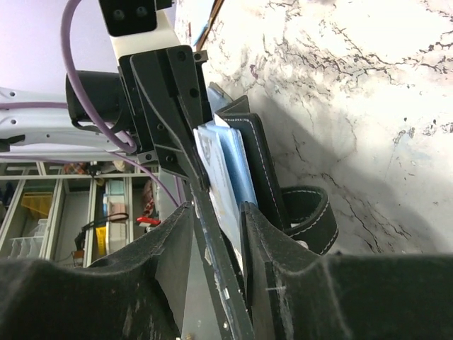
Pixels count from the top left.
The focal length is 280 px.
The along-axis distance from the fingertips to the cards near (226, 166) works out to two centimetres.
